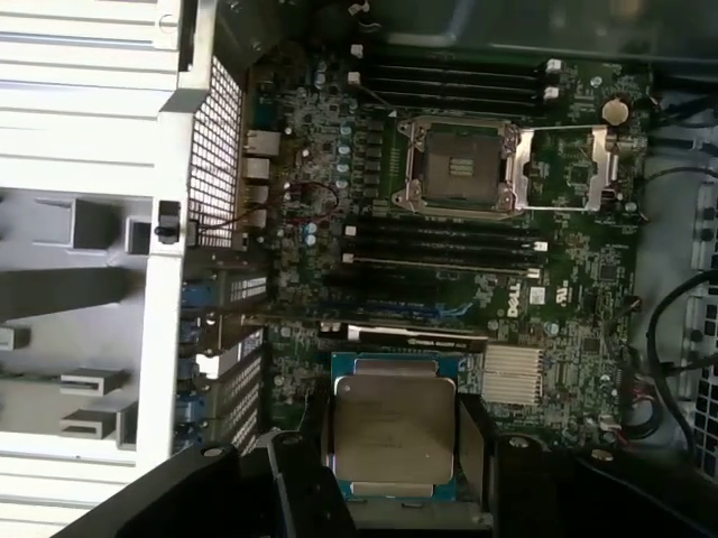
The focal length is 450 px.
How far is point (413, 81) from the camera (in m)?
0.342
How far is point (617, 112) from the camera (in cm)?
33.8
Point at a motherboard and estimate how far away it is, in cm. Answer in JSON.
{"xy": [457, 215], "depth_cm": 34.6}
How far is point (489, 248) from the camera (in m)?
0.347
